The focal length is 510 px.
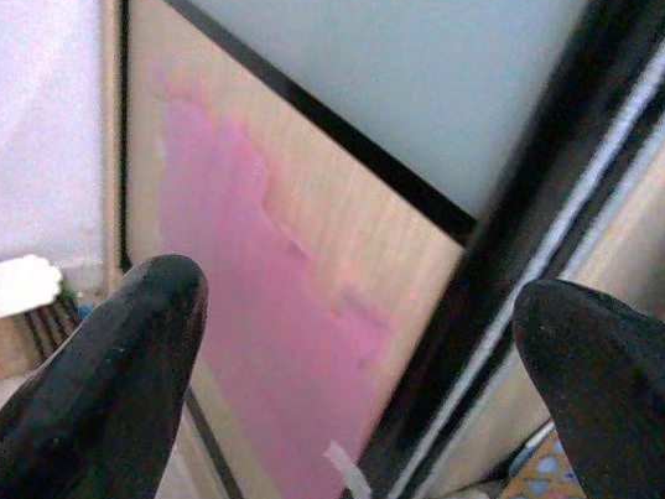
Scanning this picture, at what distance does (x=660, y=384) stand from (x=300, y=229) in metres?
0.437

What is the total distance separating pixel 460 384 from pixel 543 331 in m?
0.296

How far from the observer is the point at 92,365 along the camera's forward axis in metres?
0.063

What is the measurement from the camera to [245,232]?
0.592m

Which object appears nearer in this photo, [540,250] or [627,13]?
[627,13]

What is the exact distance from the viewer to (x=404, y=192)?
1.217 ft

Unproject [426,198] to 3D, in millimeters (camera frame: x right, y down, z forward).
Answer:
(66, -35, 355)

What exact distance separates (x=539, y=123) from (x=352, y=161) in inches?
6.68

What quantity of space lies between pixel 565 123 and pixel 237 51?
1.304 ft

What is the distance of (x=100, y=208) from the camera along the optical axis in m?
1.024

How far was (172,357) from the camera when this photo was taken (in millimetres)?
79

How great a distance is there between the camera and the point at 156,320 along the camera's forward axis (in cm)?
7.3

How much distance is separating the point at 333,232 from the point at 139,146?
0.605 m

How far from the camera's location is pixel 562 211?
284 mm

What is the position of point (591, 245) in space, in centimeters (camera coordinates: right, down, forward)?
(16.0, -0.2, 31.0)

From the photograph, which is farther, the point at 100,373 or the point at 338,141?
the point at 338,141

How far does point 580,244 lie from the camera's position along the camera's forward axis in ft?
1.002

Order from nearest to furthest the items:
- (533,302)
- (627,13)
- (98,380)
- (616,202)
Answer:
(98,380) < (533,302) < (627,13) < (616,202)

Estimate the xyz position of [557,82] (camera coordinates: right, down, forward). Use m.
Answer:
(0.117, -0.087, 0.262)

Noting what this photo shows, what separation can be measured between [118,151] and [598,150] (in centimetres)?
89.4

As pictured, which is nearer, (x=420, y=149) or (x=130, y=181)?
(x=420, y=149)

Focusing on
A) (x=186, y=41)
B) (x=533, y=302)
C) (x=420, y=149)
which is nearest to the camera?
(x=533, y=302)

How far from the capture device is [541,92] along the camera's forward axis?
0.893 feet
